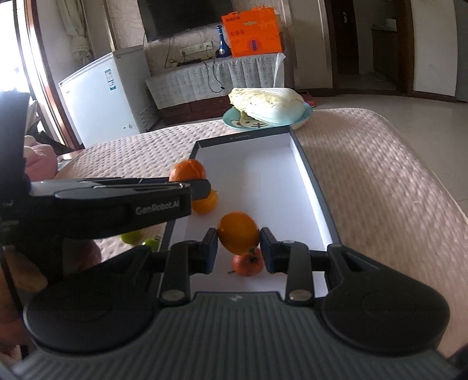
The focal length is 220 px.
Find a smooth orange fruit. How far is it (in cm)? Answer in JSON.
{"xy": [189, 169], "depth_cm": 20.3}
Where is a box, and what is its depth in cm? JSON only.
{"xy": [252, 31], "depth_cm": 136.6}
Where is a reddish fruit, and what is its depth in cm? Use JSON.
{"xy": [249, 264], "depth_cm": 19.0}
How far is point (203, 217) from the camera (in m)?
0.288
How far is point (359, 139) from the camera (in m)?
0.371
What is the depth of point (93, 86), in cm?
152.6
